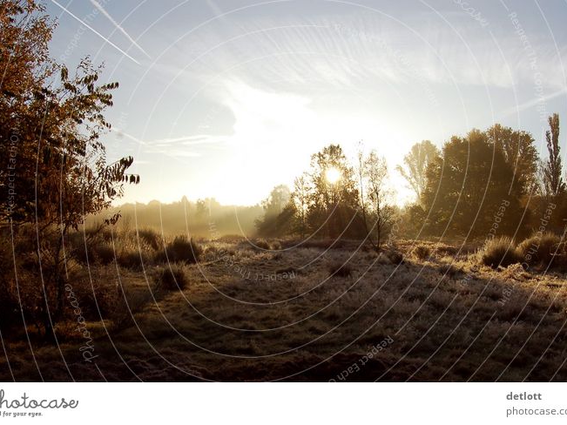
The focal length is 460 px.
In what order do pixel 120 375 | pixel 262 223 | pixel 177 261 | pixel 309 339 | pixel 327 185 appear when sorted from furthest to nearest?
pixel 262 223 → pixel 327 185 → pixel 177 261 → pixel 309 339 → pixel 120 375

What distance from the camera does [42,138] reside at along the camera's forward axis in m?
10.8

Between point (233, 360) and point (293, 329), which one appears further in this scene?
point (293, 329)

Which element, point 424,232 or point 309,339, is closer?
point 309,339

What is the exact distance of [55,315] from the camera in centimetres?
1048

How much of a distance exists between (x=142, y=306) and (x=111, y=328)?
7.56 ft

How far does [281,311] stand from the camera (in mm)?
13416

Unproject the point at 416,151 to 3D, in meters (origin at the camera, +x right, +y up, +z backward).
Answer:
(19.22, 8.86, -65.83)

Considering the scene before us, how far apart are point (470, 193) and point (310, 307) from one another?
32.2 meters

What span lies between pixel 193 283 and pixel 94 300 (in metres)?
5.67

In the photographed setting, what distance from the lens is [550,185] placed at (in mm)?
41079

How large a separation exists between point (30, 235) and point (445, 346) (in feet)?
36.5

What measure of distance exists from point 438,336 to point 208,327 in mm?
5526

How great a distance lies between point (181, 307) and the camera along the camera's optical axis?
13.4 m

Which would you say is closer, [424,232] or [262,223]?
[424,232]

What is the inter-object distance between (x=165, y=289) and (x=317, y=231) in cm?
2766

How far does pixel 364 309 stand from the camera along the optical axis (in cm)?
1328

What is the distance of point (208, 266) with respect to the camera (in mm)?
22047

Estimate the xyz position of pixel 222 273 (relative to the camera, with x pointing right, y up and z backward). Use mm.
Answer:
(-2679, -2699, -20176)

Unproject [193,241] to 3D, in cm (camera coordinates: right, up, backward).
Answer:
(-492, -160, -2520)

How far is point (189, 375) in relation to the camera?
7367mm

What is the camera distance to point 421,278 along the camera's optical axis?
18.3 metres

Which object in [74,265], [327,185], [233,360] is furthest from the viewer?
[327,185]
